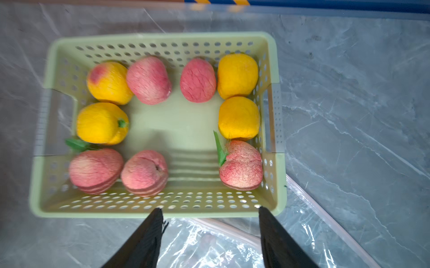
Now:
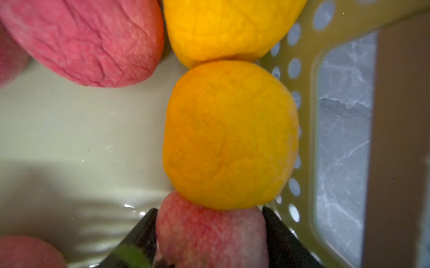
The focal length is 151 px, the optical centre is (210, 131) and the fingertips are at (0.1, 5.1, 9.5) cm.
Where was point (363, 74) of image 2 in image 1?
[297, 95]
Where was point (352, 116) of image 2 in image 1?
[295, 113]
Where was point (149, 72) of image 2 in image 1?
[210, 98]
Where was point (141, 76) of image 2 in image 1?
[209, 98]
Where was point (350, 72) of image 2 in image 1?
[290, 94]
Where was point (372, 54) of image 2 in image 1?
[300, 86]
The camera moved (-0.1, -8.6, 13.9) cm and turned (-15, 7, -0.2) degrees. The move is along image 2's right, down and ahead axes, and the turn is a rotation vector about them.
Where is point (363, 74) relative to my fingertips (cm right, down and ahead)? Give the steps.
Match in image 1: (297, 95)
Lens distortion: small
Without the rotation = (297, 95) rotated by (15, -7, 0.2) degrees = (281, 54)
Disparity in x = 281 - 363 = -82 px
Pixels from centre = 281 - 210 = 71 px
Depth = (focal length · move right - pixels from centre · move ahead) / disparity = (151 · (-0.1) - 71 · 13.9) / (-82) = (-15.1 - 986.9) / (-82) = -1002 / (-82) = 12.2 cm
Right of the camera ≈ 12.4 cm
Down from the camera ≈ -4.3 cm
Offset = (right, down, depth) - fingertips = (12.4, -4.3, 12.2) - (0.1, 5.1, 9.5) = (12.3, -9.4, 2.7) cm
Between the fingers? no
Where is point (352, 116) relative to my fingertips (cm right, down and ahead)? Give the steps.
Match in image 1: (295, 113)
Lens distortion: small
Without the rotation = (295, 113) rotated by (15, -7, 0.2) degrees = (277, 73)
Disparity in x = 277 - 352 = -75 px
Pixels from centre = 277 - 210 = 67 px
Depth = (focal length · move right - pixels from centre · move ahead) / disparity = (151 · (-0.1) - 67 · 13.9) / (-75) = (-15.1 - 931.3) / (-75) = -946.4 / (-75) = 12.6 cm
Right of the camera ≈ 11.9 cm
Down from the camera ≈ -1.1 cm
Offset = (right, down, depth) - fingertips = (11.9, -1.1, 12.6) - (0.1, 5.1, 9.5) = (11.8, -6.2, 3.1) cm
Between the fingers? no
